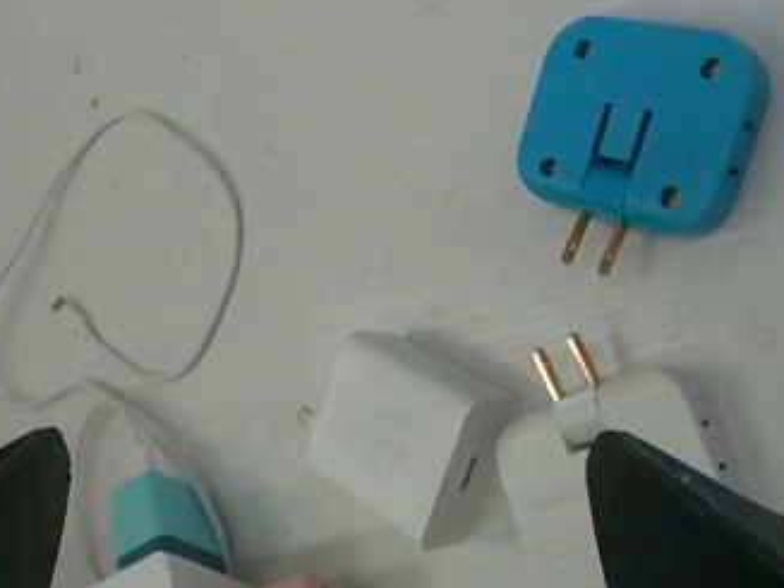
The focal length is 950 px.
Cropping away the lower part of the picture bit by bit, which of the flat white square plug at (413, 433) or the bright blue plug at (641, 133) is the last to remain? The bright blue plug.
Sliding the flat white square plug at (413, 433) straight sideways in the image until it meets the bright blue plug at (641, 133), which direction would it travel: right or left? Right.
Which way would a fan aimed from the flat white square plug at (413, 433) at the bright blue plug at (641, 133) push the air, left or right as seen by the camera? Right.
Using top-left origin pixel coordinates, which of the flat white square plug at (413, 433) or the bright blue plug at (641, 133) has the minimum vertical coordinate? The bright blue plug.
